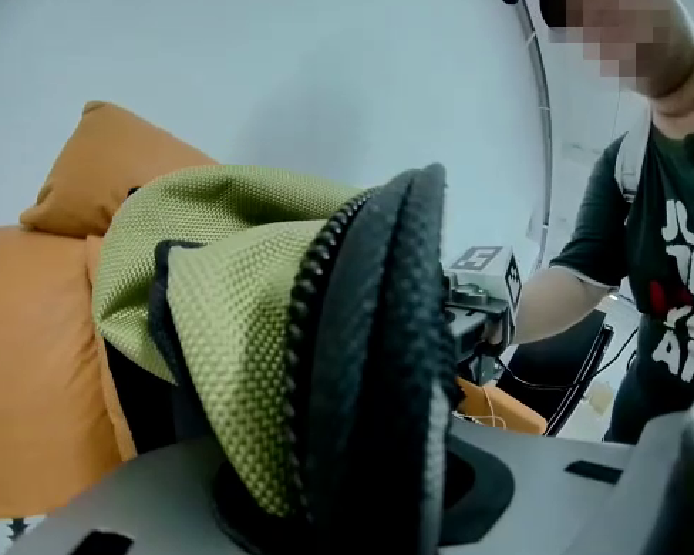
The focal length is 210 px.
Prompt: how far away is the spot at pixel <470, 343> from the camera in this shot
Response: 7.1 in.

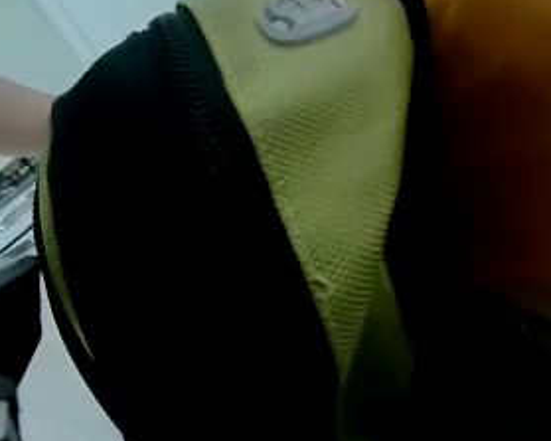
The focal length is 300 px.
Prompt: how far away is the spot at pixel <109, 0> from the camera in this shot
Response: 44.8 in.

